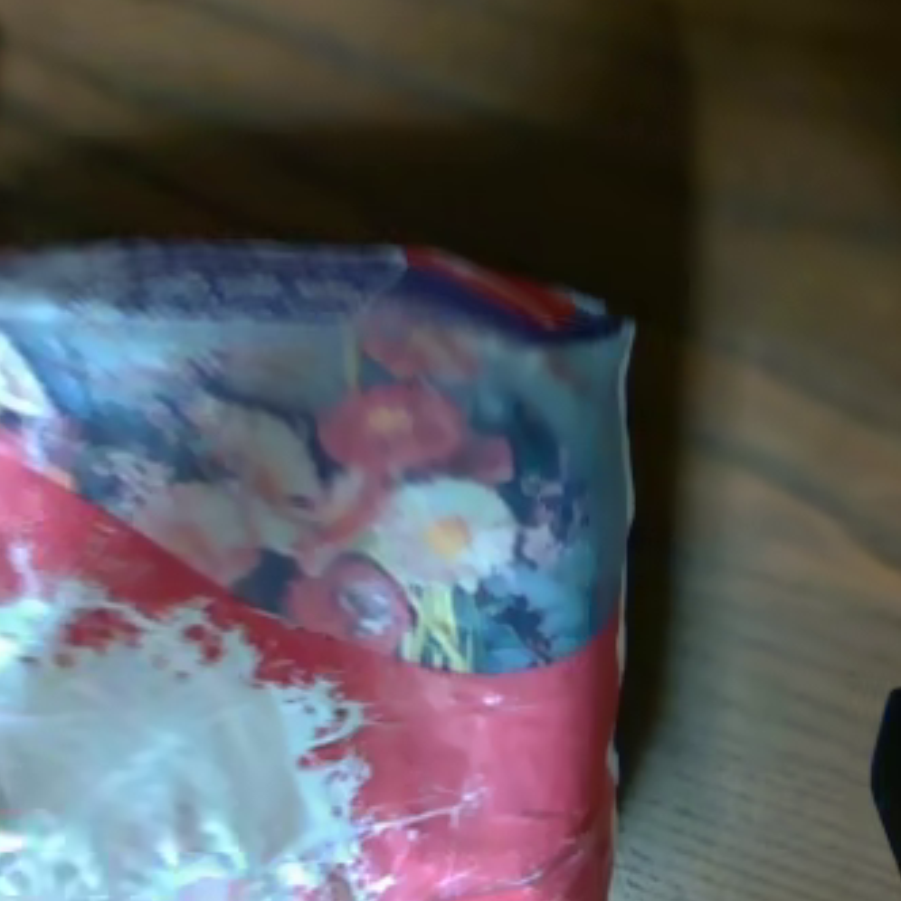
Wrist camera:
Is the gripper lined up with the bag at pixel (x=180, y=500) to within 0.05 m?

yep

If we only count the gripper's forward direction, how far is the bag at pixel (x=180, y=500) from the fingertips, in m? No need to be exact.

approximately 0.02 m

